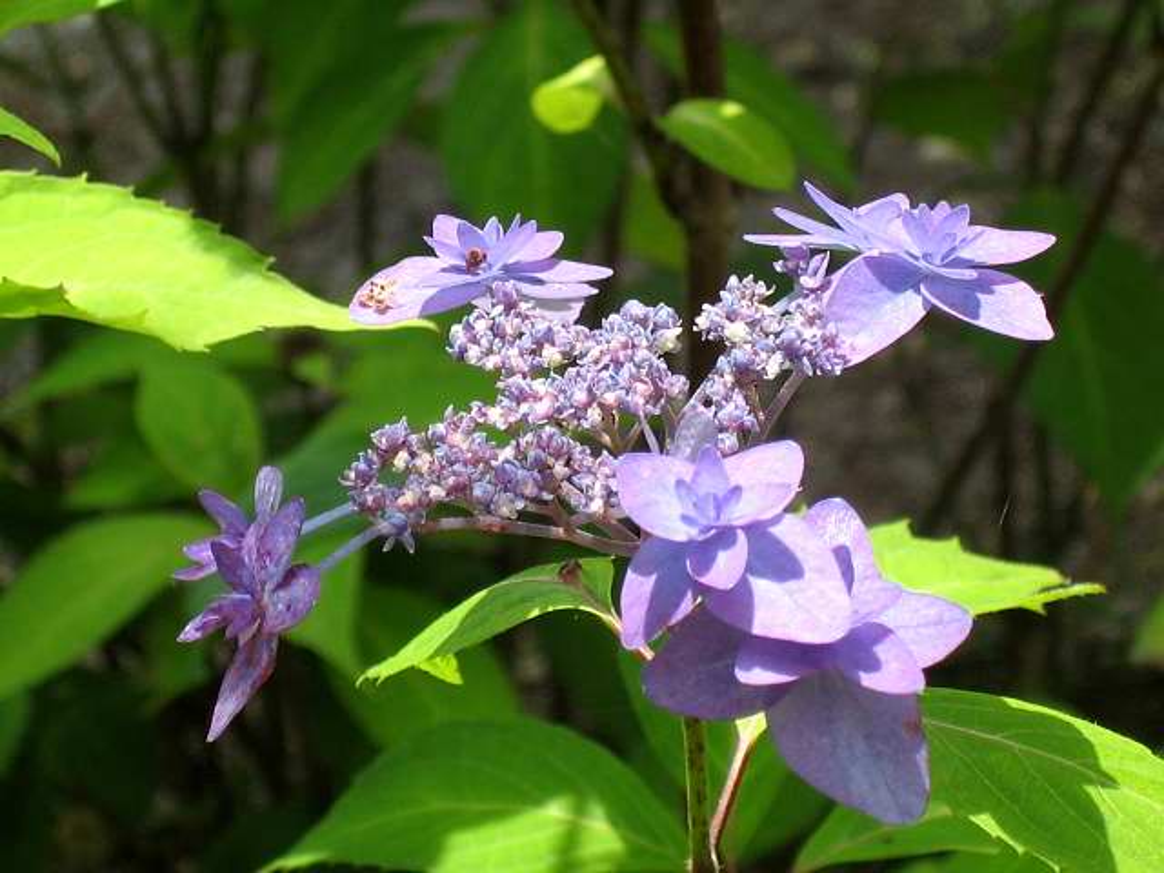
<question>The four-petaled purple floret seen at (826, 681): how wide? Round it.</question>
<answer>That'd be about 3cm.</answer>
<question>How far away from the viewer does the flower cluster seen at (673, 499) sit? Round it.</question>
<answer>30cm.</answer>
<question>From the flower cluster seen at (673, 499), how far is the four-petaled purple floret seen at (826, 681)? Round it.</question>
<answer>Around 3cm, point to point.</answer>
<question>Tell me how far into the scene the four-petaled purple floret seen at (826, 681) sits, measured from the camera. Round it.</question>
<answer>I'd say 31cm.</answer>
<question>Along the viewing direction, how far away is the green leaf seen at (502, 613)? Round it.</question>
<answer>I'd estimate 34cm.</answer>
